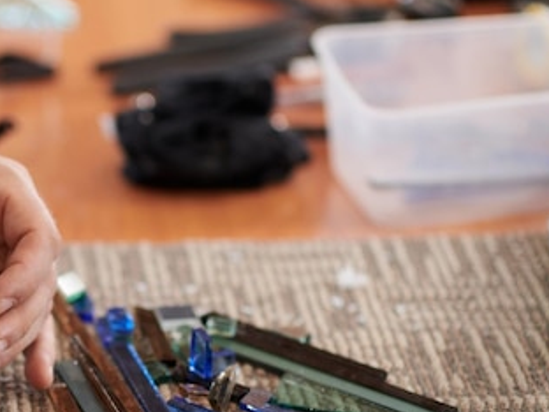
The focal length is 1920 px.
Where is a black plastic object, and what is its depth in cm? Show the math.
Position in the image: (210, 134)
Edges: (118, 139), (296, 132)
Span in the image = sqrt((296 - 118)^2 + (139 - 132)^2) = 178 px
Physical span ≈ 13.1 cm
Distance = focal length * physical span / span in the image = 1920 * 13.1 / 178 = 141.3 cm
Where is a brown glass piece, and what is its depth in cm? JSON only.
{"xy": [113, 388], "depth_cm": 116.8}
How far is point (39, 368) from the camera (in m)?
1.172
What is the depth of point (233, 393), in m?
1.172
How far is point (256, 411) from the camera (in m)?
1.158
